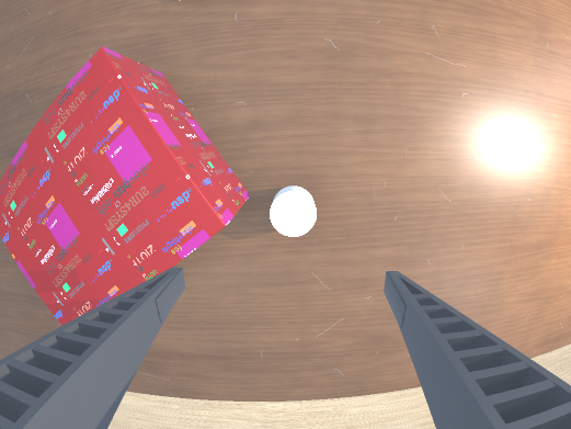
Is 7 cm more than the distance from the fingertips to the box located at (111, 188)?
nope
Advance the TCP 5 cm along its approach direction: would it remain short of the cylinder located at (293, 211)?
yep
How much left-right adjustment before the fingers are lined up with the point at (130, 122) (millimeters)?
left: 86 mm
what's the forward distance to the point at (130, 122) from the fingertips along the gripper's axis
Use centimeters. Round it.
3 cm
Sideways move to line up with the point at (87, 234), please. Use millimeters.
left: 127 mm
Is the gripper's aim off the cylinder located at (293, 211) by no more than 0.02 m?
yep
